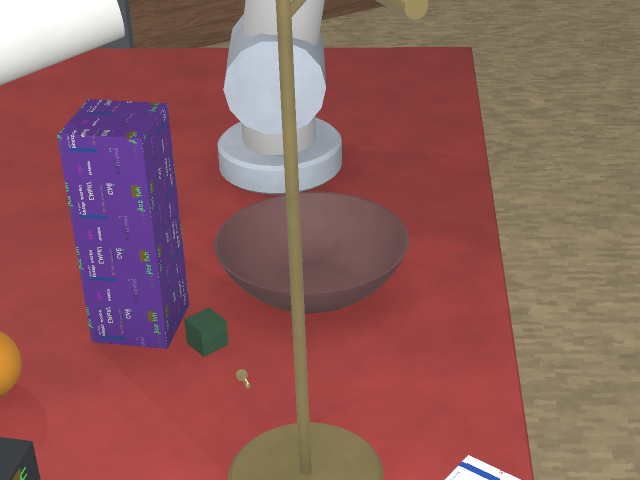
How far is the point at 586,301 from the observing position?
7.157 ft

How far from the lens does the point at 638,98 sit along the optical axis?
116.71 inches

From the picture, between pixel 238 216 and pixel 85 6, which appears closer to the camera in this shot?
pixel 85 6

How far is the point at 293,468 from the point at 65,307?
322 millimetres

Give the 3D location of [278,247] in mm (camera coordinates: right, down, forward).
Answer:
(-41, 7, 1101)

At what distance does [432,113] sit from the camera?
138.2 centimetres

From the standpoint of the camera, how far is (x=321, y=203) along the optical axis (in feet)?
3.652

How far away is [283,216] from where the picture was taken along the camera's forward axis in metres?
1.110

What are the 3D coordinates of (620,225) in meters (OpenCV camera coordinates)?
(0.645, -0.031, 2.419)

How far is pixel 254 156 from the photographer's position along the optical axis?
4.008 feet

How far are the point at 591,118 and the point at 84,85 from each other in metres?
1.712

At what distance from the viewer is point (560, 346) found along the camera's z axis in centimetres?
206.2

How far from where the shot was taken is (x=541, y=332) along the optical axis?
210.0 centimetres

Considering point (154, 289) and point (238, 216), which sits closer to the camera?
point (154, 289)

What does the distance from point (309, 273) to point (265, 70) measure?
0.734ft

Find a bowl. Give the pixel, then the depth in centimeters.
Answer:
(330, 249), 110.4 centimeters

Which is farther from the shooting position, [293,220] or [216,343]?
[216,343]

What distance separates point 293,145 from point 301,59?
477 mm
